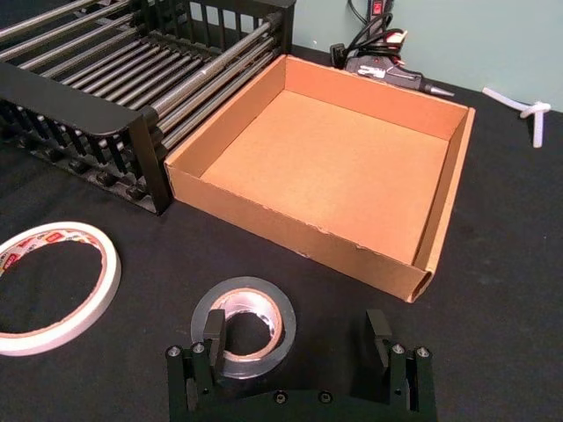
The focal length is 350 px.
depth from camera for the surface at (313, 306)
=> 22.9 cm.
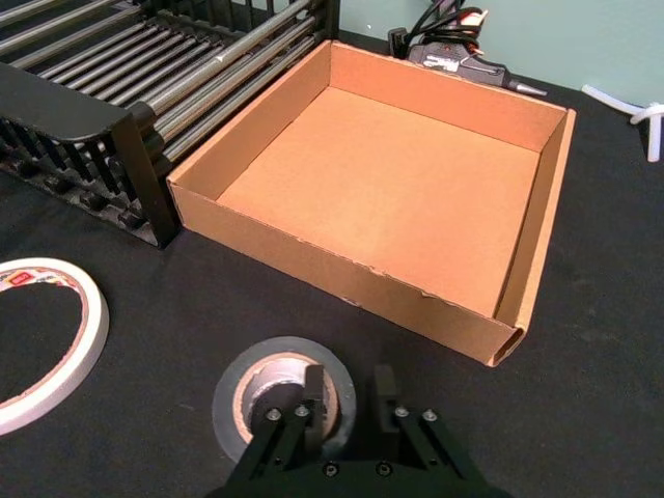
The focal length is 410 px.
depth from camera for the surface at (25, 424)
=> 18.0 cm.
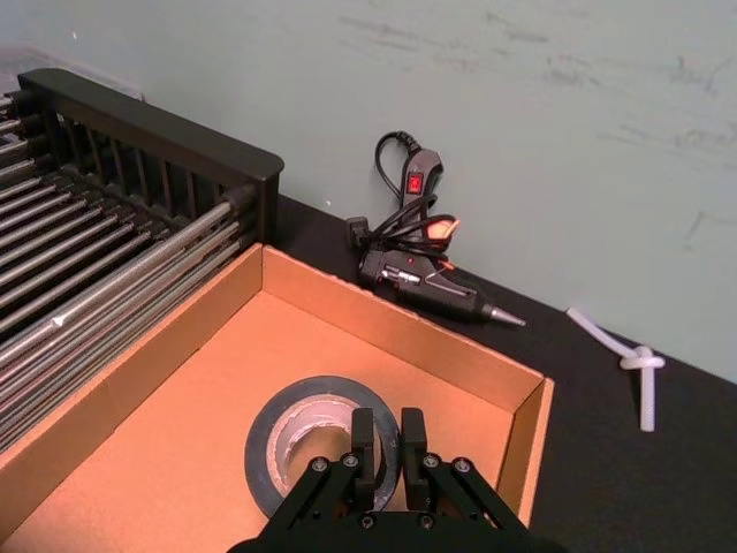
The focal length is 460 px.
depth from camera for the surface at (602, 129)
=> 27.5 cm.
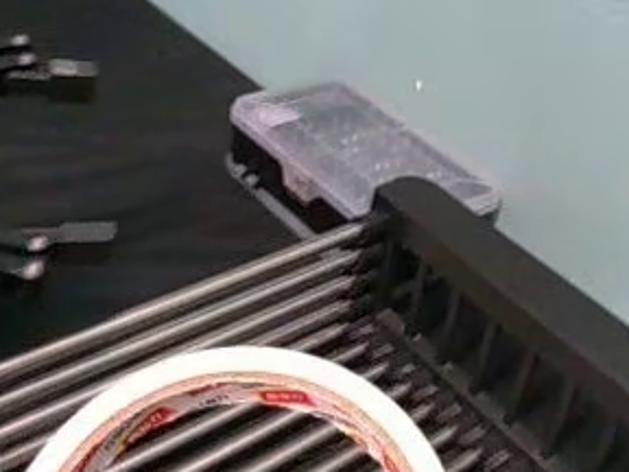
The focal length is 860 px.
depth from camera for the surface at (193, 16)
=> 73.7 cm.
